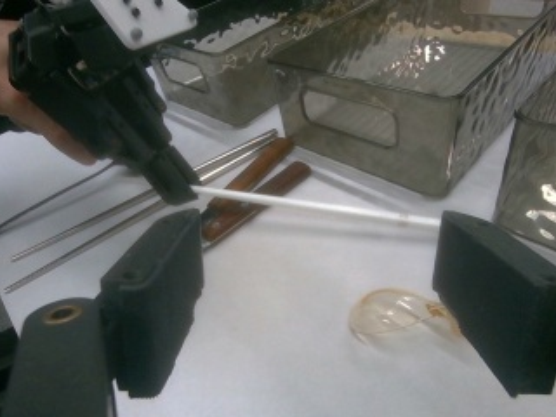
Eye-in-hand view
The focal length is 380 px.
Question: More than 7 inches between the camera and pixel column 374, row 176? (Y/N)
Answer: Y

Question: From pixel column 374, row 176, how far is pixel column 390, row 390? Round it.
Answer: 16 centimetres

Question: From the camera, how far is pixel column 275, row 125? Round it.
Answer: 37 centimetres

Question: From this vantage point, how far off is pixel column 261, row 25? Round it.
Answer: 52 centimetres

